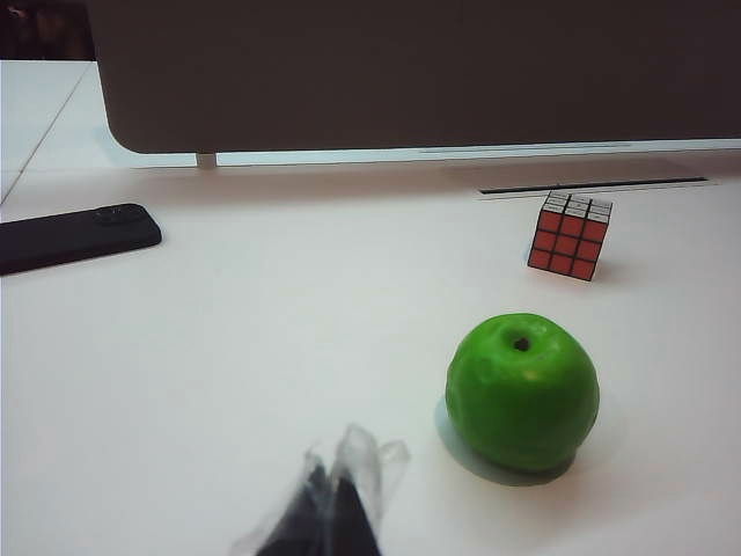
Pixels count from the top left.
(1) Left or right of the claw is the cube located at (572, 220)?
Solution: right
(2) How close are the fingertips to the green fruit, distance-wise?
Solution: 0.179 meters
